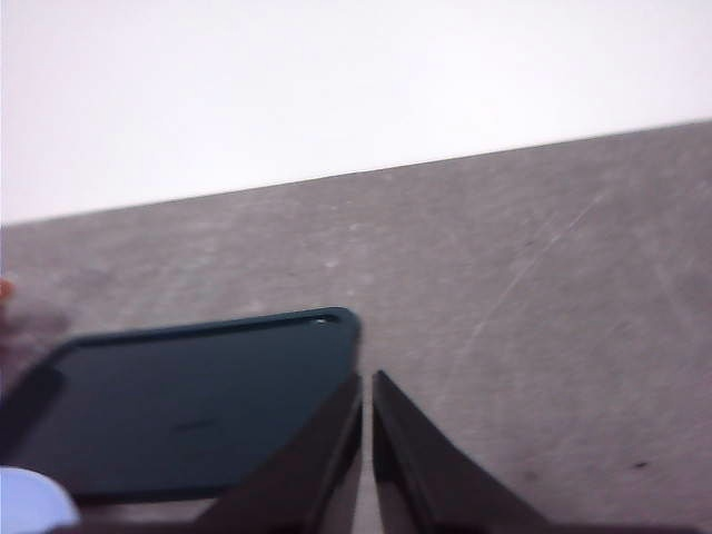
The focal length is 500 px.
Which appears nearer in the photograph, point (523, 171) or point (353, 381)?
point (353, 381)

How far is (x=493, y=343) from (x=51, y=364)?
35.4cm

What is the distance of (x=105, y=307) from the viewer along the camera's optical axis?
0.493 metres

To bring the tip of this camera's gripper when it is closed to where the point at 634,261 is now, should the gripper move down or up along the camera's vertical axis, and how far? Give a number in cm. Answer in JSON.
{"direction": "up", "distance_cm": 3.2}

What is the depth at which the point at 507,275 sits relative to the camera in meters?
0.414

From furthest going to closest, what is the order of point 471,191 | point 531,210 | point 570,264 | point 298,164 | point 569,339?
1. point 298,164
2. point 471,191
3. point 531,210
4. point 570,264
5. point 569,339

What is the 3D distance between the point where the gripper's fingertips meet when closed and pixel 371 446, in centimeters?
18.1

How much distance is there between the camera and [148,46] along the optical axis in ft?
2.167

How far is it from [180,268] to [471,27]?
449 mm

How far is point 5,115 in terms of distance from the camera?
0.714 metres

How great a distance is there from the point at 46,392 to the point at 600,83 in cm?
67.0

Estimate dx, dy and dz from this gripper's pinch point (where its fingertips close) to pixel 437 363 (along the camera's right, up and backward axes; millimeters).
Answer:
(48, -36, -212)

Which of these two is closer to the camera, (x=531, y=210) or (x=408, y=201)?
(x=531, y=210)

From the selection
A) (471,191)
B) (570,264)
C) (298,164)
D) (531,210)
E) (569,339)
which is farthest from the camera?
(298,164)

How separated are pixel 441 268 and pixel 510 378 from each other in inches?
5.88

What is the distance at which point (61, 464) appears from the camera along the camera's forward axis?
0.312m

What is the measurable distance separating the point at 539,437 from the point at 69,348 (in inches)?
15.07

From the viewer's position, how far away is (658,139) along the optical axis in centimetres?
63.2

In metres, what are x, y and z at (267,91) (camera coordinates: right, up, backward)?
(-0.130, 0.233, -0.674)

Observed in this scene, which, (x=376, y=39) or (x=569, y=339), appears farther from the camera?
(x=376, y=39)

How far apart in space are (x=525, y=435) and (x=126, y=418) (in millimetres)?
257

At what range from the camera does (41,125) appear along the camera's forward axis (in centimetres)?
71.8

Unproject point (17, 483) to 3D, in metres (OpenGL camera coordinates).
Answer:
(-0.189, -0.119, -0.271)

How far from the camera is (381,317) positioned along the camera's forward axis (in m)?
0.391

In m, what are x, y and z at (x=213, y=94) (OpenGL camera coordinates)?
(-0.205, 0.232, -0.681)

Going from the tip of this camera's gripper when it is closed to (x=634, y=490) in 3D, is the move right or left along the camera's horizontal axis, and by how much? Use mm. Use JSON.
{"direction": "right", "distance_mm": 125}

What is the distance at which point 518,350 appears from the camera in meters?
0.333
